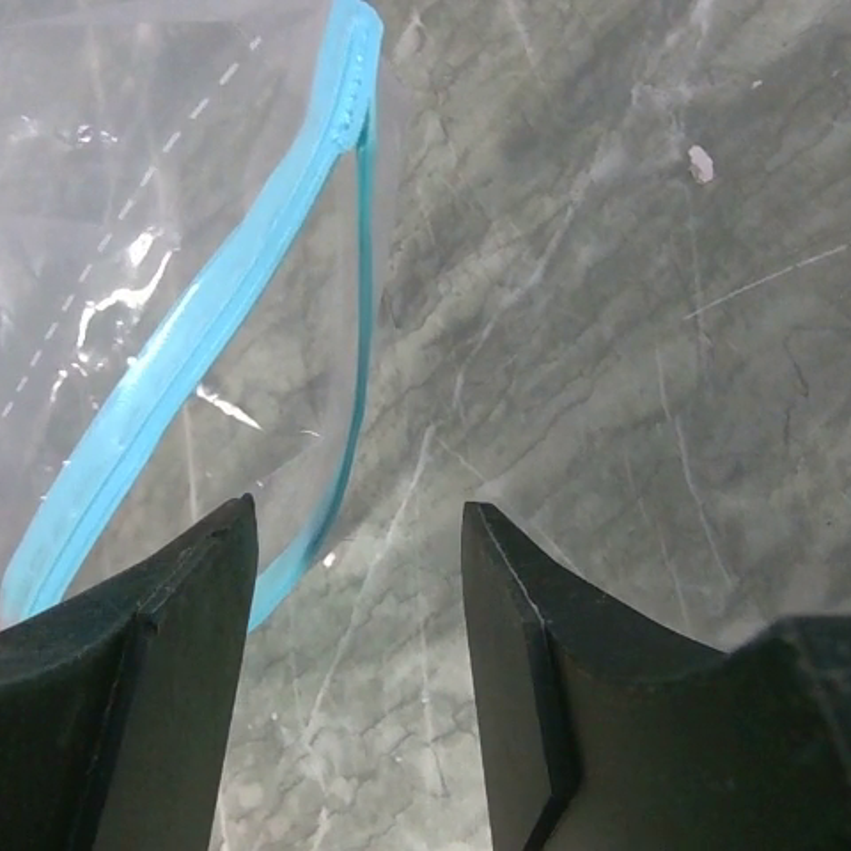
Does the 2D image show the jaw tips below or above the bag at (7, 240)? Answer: below
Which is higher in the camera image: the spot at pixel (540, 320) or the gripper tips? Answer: the spot at pixel (540, 320)
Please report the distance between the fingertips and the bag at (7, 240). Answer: 7.7 inches
